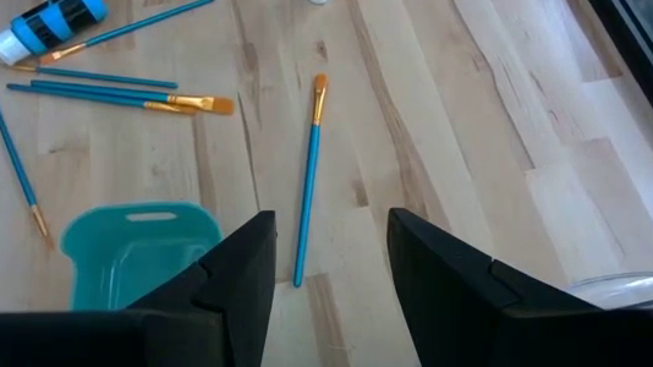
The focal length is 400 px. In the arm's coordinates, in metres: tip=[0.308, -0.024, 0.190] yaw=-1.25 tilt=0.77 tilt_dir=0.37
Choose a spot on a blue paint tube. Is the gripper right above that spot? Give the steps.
Blue paint tube: pixel (55, 20)
Going straight down, the gripper lands at: (329, 296)
Error right in the picture ≈ -0.237 m
Error up in the picture ≈ 0.227 m
Picture right, in the arm's axes = (cos(yaw), sin(yaw)) = (cos(-1.25), sin(-1.25)) = (0.315, -0.949)
Picture up, in the arm's axes = (-sin(yaw), cos(yaw)) = (0.949, 0.315)
Move = error right × picture right + error up × picture up = -0.237 × (0.315, -0.949) + 0.227 × (0.949, 0.315) = (0.141, 0.296) m
Goal = tip + move = (0.308, -0.024) + (0.141, 0.296) = (0.449, 0.272) m
Distance to move = √(0.141² + 0.296²) = 0.328 m
Lined up (within 0.02 m)? 0.328 ≥ 0.02, so no
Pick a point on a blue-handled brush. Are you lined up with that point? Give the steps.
Blue-handled brush: pixel (322, 81)
Going straight down, the gripper lands at: (329, 296)
Error right in the picture ≈ -0.002 m
Error up in the picture ≈ 0.183 m
Picture right, in the arm's axes = (cos(yaw), sin(yaw)) = (cos(-1.25), sin(-1.25)) = (0.315, -0.949)
Picture up, in the arm's axes = (-sin(yaw), cos(yaw)) = (0.949, 0.315)
Move = error right × picture right + error up × picture up = -0.002 × (0.315, -0.949) + 0.183 × (0.949, 0.315) = (0.173, 0.060) m
Goal = tip + move = (0.308, -0.024) + (0.173, 0.060) = (0.481, 0.036) m
Distance to move = √(0.173² + 0.060²) = 0.183 m
Lined up (within 0.02 m)? 0.183 ≥ 0.02, so no
